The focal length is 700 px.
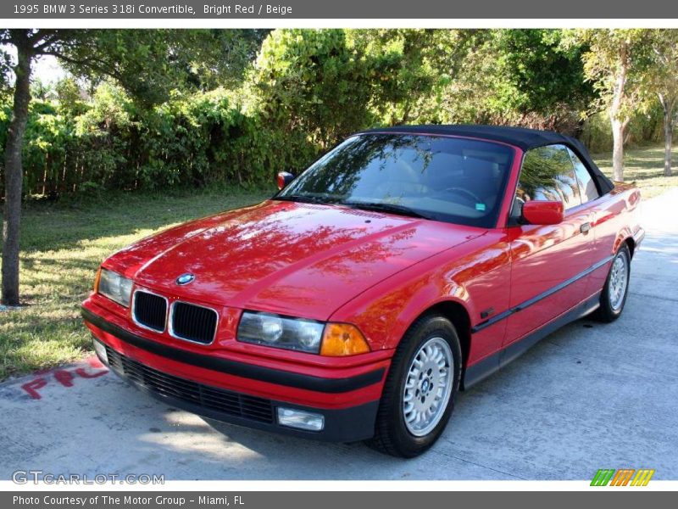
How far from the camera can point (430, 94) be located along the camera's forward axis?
16016 mm

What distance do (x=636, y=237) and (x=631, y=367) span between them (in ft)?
5.60

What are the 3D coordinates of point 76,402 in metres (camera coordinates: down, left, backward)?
(0.83, 1.48, -3.96)

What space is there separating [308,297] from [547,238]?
200 cm

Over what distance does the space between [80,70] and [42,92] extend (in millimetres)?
6208

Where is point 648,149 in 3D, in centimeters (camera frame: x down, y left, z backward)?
(-468, -1385, -3141)

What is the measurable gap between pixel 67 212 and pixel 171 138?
2525 mm

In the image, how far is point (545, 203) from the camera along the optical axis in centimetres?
414

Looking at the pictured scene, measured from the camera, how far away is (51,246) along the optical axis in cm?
866

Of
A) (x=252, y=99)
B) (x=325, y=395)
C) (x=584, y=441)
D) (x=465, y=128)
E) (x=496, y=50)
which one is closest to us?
(x=325, y=395)

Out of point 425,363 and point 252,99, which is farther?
point 252,99

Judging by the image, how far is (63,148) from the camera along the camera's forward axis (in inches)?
440

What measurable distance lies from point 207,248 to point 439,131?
76.5 inches

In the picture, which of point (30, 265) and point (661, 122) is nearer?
point (30, 265)

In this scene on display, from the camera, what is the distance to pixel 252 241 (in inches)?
151

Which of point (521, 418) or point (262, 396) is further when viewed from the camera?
point (521, 418)

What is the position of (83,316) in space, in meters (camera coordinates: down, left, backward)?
(0.35, 1.46, -4.02)

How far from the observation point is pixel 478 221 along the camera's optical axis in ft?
13.6

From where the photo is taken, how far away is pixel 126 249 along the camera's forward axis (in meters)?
4.01

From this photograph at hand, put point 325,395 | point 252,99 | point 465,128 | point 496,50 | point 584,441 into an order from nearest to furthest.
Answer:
point 325,395 → point 584,441 → point 465,128 → point 252,99 → point 496,50

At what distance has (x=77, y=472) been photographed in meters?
3.25

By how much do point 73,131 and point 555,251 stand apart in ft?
29.5

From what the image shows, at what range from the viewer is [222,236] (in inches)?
157
